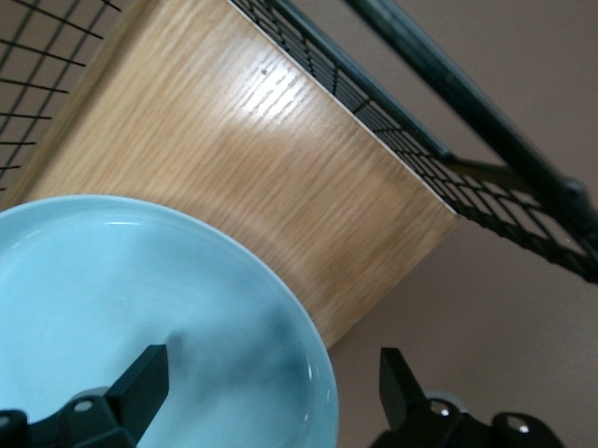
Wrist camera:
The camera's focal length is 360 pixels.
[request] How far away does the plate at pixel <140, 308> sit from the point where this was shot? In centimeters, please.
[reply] 15.6 centimeters.
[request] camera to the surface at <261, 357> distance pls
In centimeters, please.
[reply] 15.6 centimeters.
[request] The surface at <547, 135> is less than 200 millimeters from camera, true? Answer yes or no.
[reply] No.
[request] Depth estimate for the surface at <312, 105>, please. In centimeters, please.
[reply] 13.8 centimeters.
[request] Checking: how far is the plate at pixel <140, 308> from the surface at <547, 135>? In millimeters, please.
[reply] 314 millimeters.
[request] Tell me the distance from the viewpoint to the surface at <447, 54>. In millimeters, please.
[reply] 276 millimeters.
